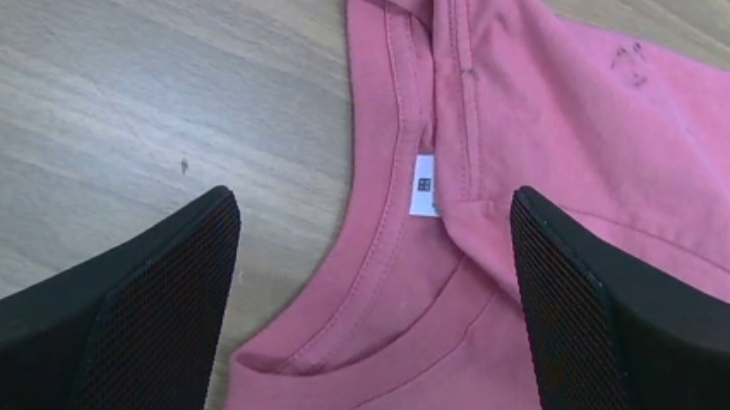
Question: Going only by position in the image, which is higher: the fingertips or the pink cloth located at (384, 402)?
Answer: The fingertips.

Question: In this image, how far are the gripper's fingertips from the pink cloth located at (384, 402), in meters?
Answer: Around 0.148 meters.

